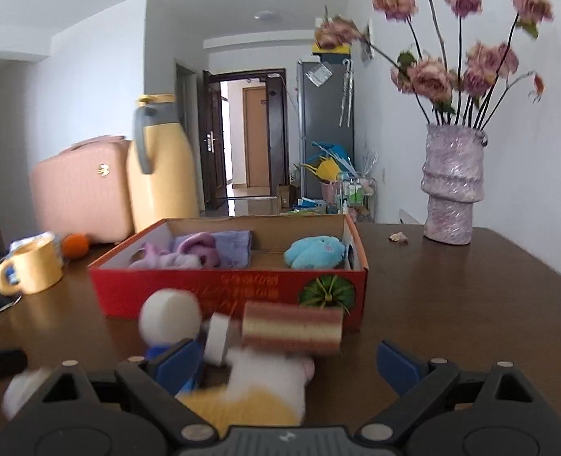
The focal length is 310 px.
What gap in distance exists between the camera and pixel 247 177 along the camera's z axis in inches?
203.91

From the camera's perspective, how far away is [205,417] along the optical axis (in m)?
0.145

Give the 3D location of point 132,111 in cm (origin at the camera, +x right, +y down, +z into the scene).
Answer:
(-143.1, -118.0, 258.7)

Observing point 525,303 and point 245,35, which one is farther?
point 245,35

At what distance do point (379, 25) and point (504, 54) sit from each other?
167.9cm

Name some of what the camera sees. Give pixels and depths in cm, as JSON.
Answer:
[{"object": "white-and-yellow plush", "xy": [265, 385], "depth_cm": 17.3}, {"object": "striped pink-and-cream sponge", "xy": [293, 329], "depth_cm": 20.5}, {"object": "blue plush", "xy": [315, 253], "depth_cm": 43.8}, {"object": "red cardboard box", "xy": [206, 291], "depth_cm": 31.0}]

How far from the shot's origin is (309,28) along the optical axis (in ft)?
12.400

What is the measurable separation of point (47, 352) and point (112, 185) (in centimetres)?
41.1

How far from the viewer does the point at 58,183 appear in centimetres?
58.5

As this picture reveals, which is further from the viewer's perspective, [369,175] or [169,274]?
[369,175]

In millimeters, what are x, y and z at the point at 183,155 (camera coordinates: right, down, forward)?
(-188, -146, 571)

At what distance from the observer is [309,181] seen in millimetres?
3160

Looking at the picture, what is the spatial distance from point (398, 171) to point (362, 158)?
3.443 feet

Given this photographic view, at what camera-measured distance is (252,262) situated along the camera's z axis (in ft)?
1.613

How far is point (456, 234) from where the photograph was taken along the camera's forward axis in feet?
1.800

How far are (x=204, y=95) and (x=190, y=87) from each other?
10.32 inches

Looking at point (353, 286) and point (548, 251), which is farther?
point (548, 251)

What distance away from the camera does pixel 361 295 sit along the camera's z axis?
295 mm
